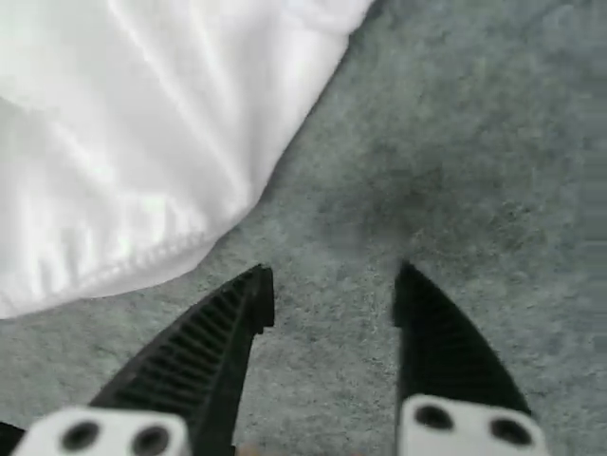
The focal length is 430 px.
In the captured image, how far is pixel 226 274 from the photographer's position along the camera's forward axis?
15.0 centimetres

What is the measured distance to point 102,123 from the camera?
4.76 inches

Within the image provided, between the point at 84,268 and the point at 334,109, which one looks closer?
the point at 334,109

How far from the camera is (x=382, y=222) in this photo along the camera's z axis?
0.134m

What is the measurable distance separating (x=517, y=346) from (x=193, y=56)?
14.8cm

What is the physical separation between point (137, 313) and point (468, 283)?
0.394 ft

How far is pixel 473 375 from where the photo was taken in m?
0.088

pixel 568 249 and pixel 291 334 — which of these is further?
pixel 291 334

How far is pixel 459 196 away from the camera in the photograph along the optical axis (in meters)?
0.127

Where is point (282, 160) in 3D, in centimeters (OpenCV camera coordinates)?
(-0.4, -1.8, 12.4)

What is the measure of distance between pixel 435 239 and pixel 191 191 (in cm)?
7.8

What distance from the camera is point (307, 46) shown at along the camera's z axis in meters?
0.106

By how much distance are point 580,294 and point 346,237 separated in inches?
3.23

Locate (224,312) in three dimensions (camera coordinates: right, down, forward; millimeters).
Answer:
(-18, 22, 107)

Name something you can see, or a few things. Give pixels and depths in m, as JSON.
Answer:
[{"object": "white hem", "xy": [141, 256], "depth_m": 0.147}]

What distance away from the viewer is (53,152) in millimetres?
127

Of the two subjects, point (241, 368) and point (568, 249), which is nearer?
point (241, 368)

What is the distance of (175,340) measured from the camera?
0.097m
